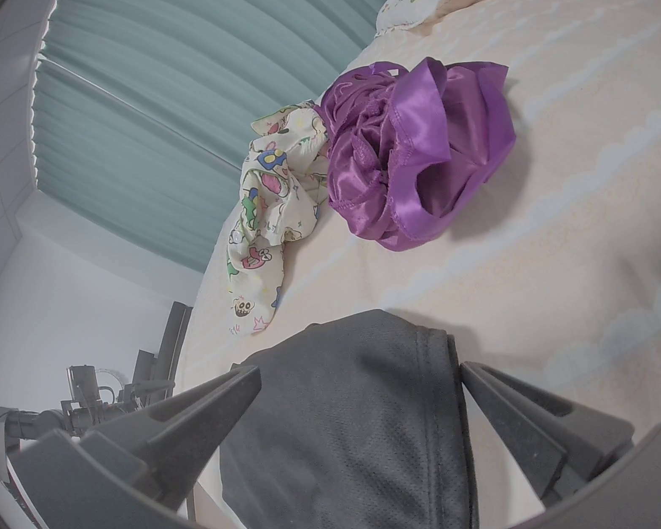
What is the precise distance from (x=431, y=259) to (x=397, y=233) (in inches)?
1.25

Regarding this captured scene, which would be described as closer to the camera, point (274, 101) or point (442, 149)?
point (442, 149)

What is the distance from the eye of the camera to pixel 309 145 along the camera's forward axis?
25.1 cm

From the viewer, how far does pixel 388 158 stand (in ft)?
0.459

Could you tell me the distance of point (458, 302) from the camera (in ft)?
0.368

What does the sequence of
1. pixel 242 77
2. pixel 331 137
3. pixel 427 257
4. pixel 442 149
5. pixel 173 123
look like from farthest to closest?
pixel 173 123 > pixel 242 77 > pixel 331 137 > pixel 427 257 > pixel 442 149

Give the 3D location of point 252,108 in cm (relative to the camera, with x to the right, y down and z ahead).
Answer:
(-54.4, -102.3, 123.4)

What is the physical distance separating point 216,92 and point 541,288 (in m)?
1.755

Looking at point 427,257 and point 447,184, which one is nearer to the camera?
point 447,184

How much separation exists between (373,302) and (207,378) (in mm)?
515

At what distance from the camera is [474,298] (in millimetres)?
106

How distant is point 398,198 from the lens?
10.5 cm

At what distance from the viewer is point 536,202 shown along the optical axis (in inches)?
3.54

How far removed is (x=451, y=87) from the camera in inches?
4.61

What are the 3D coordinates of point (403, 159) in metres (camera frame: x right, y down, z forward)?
(0.044, -0.065, 0.122)

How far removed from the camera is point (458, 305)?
0.112 metres

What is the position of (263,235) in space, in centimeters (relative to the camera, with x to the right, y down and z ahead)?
(-8.5, -3.6, 27.0)

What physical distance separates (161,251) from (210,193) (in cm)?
118.8

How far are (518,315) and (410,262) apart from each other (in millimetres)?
80

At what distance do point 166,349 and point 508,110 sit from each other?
2.782 meters

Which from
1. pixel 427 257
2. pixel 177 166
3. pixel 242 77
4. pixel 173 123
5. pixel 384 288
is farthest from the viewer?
pixel 177 166

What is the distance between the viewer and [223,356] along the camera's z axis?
16.20 inches

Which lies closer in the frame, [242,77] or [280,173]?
[280,173]
